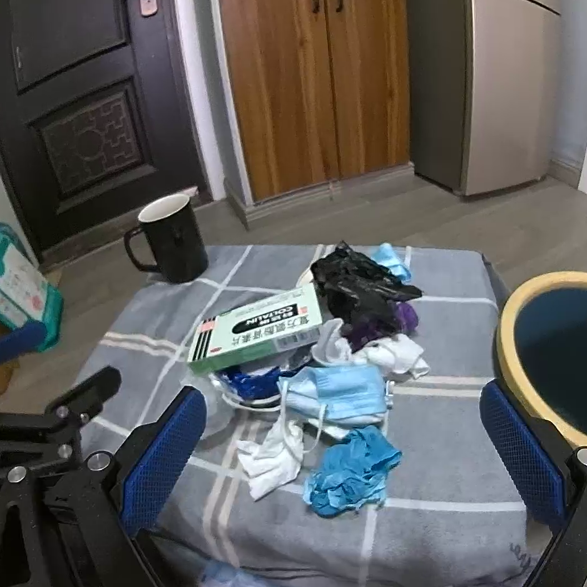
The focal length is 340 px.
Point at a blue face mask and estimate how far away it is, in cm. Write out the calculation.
Position in the image: (339, 394)
Endpoints: (282, 398), (385, 394)
Apparent size = √((385 − 282)² + (398 − 394)²) = 103 px
Physical size ≈ 8.3 cm
Distance from the camera = focal length × physical size ÷ apparent size = 340 × 8.3 ÷ 103 = 27.4 cm
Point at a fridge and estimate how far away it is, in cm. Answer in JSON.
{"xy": [475, 116], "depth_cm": 89.9}
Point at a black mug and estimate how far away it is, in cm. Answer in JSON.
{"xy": [169, 226], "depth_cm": 41.4}
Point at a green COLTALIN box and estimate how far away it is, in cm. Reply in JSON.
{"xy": [283, 322], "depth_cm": 29.1}
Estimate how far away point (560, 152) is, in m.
1.207
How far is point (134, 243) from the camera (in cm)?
108.0
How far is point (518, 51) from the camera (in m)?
0.814
